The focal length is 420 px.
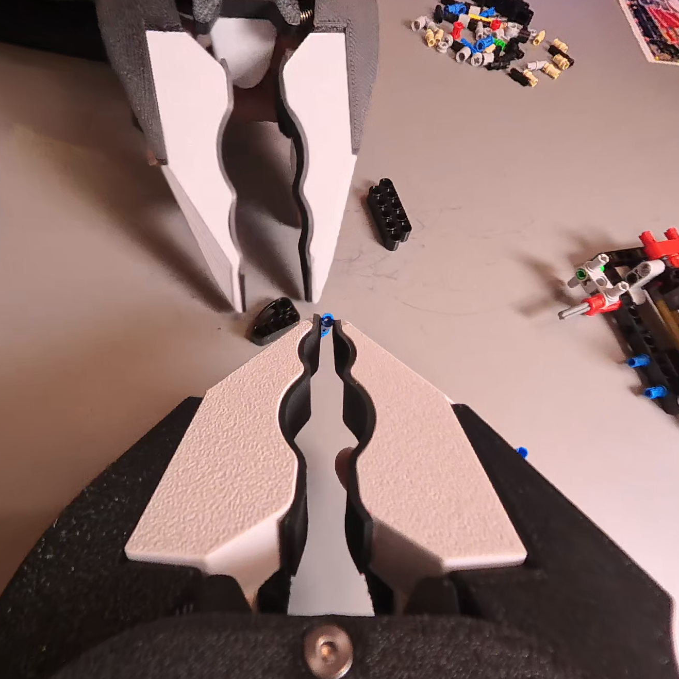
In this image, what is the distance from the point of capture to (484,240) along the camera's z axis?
23.7cm

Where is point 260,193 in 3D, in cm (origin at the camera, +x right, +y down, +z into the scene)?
(-4.4, -8.0, 23.3)

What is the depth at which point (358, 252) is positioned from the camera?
0.729 ft

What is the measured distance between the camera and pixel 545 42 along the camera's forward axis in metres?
0.337

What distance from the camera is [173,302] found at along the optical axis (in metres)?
0.195

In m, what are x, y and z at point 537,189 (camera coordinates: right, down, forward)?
(0.120, -0.091, 0.260)

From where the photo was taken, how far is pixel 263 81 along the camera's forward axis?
19.4 centimetres

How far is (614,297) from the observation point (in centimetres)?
20.2

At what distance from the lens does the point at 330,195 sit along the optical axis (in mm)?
174

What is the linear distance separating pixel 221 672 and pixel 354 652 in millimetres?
16

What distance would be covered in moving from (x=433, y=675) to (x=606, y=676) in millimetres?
22

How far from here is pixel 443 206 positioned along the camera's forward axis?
245mm

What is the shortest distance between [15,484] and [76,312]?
7.6 centimetres

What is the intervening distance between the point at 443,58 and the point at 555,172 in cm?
12.2

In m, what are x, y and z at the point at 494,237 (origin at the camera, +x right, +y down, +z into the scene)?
(0.087, -0.057, 0.238)

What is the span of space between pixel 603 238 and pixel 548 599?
0.807 feet

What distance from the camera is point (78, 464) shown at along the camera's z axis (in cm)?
15.8
